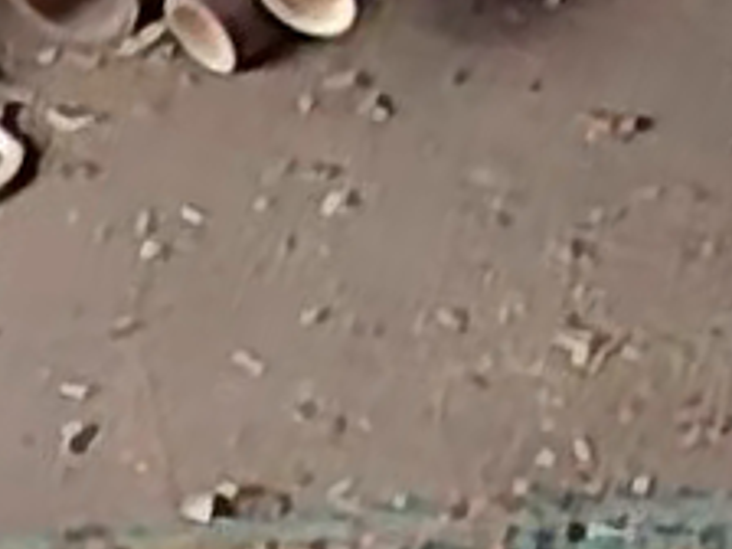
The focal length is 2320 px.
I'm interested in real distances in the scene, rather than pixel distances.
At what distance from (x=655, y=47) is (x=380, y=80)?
0.475 feet

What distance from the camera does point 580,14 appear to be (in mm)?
1238

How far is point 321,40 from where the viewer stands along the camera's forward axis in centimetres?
121.7

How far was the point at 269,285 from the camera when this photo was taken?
111.3cm

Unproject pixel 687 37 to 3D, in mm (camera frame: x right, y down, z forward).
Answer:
(169, -125, 1212)

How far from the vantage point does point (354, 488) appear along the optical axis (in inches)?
39.76

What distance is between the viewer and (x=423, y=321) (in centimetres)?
108.5

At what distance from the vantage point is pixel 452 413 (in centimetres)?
103.8

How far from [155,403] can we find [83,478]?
0.157ft

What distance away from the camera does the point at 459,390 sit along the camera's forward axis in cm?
104.8

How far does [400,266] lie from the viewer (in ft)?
3.654

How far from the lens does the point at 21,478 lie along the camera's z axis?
1051 millimetres

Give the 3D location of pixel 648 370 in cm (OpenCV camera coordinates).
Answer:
(12.8, 4.4, 104.7)

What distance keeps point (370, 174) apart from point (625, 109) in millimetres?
134

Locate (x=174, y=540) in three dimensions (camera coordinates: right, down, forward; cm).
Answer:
(-8.1, 11.3, 99.7)
